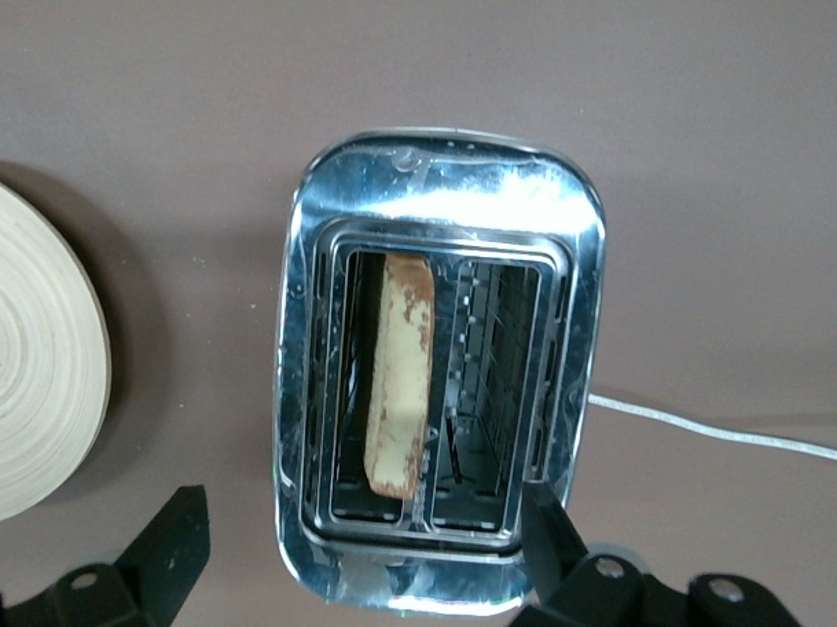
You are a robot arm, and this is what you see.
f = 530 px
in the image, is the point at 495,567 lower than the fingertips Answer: yes
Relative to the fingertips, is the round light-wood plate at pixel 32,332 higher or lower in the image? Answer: higher
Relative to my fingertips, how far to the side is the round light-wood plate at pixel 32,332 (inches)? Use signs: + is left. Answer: 11.1
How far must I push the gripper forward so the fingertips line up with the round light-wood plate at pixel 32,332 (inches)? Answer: 10.4
